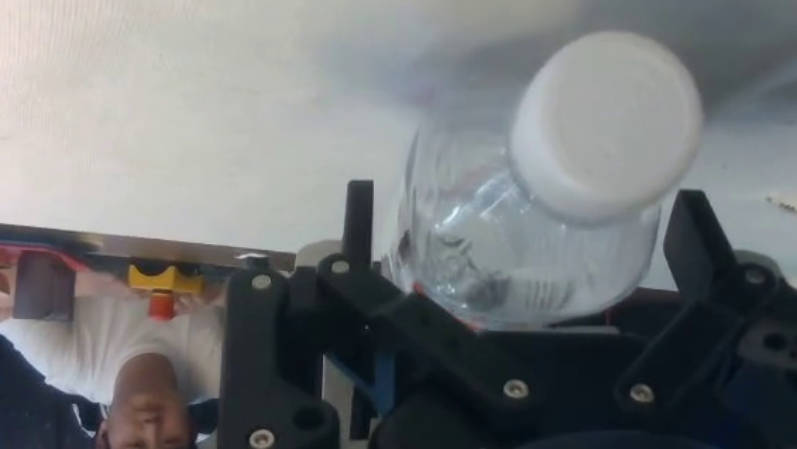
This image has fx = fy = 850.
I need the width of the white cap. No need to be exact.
roughly 34 mm
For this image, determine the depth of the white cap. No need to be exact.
About 151 mm.
